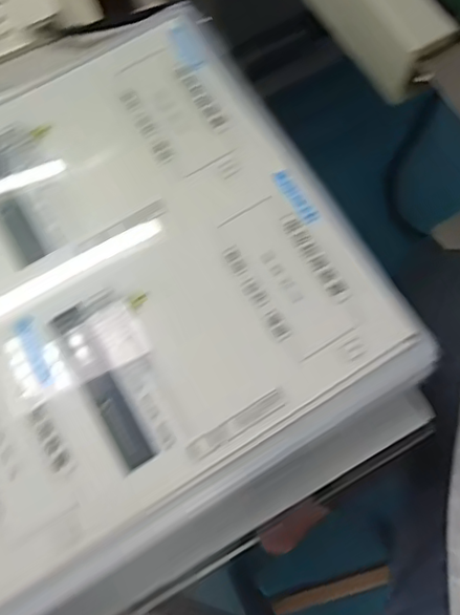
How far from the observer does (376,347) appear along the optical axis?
1.164 ft

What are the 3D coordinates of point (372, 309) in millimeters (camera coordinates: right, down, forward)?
(82, 0, 358)

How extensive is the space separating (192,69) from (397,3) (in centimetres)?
18.4

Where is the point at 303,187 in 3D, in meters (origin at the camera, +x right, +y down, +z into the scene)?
(0.046, -0.076, 0.379)

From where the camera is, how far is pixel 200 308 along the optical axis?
0.359 metres

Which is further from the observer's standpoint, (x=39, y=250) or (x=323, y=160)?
(x=323, y=160)

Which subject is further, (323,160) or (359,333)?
(323,160)

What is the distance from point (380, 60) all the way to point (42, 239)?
317 mm

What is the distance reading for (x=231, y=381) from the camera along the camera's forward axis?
351mm

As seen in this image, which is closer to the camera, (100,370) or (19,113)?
(100,370)

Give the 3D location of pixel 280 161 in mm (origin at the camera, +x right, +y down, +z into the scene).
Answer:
(32, -94, 384)

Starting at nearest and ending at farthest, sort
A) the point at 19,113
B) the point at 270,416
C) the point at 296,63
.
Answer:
1. the point at 270,416
2. the point at 19,113
3. the point at 296,63

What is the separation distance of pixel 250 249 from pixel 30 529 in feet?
0.628

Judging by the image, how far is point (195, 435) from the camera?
0.345 metres

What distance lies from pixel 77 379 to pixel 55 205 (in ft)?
0.359

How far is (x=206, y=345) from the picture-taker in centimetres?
35.5

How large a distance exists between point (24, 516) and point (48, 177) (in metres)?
0.196

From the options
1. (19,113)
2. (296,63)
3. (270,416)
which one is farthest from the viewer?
(296,63)

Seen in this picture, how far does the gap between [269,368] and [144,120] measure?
0.181 m

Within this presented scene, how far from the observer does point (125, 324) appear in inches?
14.05

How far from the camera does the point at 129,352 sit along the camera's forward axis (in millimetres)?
353

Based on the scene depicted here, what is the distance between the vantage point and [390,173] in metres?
0.920

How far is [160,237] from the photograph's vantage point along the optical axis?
370 mm
